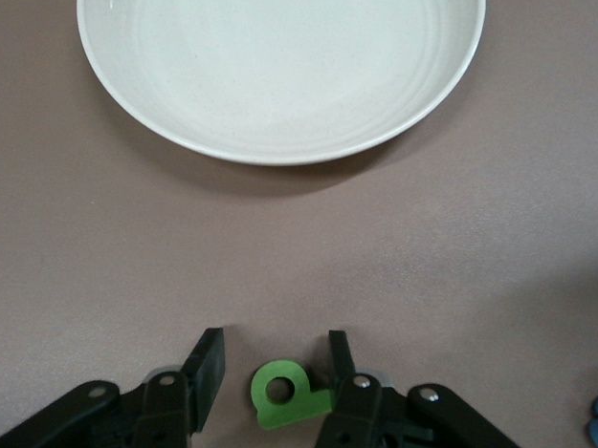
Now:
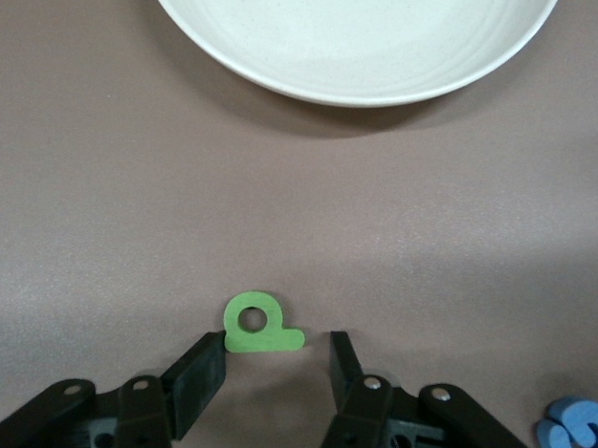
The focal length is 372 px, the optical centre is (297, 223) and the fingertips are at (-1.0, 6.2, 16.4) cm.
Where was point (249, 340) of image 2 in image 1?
[281, 412]
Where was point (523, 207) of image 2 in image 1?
[509, 212]
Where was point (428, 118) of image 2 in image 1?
[397, 151]
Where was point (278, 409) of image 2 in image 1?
out of view
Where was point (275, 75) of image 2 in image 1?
[245, 147]
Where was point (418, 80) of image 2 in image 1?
[379, 120]
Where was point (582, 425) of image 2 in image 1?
out of view
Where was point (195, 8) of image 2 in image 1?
[157, 103]
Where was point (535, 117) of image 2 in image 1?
[495, 128]
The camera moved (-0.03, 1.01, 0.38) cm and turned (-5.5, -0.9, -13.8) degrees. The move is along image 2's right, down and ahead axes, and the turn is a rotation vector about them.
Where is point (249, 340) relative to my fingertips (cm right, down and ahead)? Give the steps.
Match in image 1: (281, 412)
Lens distortion: small
Corrected for the turn = (281, 412) rotated by (5.5, 0.9, 13.8) degrees = (249, 361)
Parallax in y = 361 - 340 = 21 px
Pixels from centre = 361 - 223 = 138 px
Depth = (focal length · move down - pixels from centre · move ahead) / parallax = (372 · 1.01 - 138 · 0.38) / 21 = (375.72 - 52.44) / 21 = 323.28 / 21 = 15.4 cm
Right of the camera = (x - centre x) · depth / focal length = (249 - 297) · 15.4 / 372 = -2.0 cm
Down from the camera = (y - centre y) · depth / focal length = (340 - 223) · 15.4 / 372 = 4.8 cm
Offset = (right, down, depth) - fingertips = (-2.0, 4.8, 15.4) - (-1.0, 6.2, 16.4) = (-1.0, -1.4, -1.0) cm
Would the fingertips close on that exact spot? maybe
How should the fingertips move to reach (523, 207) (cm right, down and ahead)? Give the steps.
Match in image 1: (509, 212)
Lens distortion: small
Corrected for the turn = (509, 212) rotated by (5.5, 0.9, 13.8) degrees = (518, 228)
Parallax in y = 228 - 207 = 21 px
Pixels from centre = 228 - 223 = 5 px
Depth = (focal length · move down - pixels from centre · move ahead) / parallax = (372 · 1.01 - 5 · 0.38) / 21 = (375.72 - 1.9) / 21 = 373.82 / 21 = 17.8 cm
Right of the camera = (x - centre x) · depth / focal length = (523 - 297) · 17.8 / 372 = 10.8 cm
Down from the camera = (y - centre y) · depth / focal length = (207 - 223) · 17.8 / 372 = -0.8 cm
Offset = (right, down, depth) - fingertips = (10.8, -0.8, 17.8) - (-1.0, 6.2, 16.4) = (11.8, -7.0, 1.4) cm
Would the fingertips close on that exact spot? no
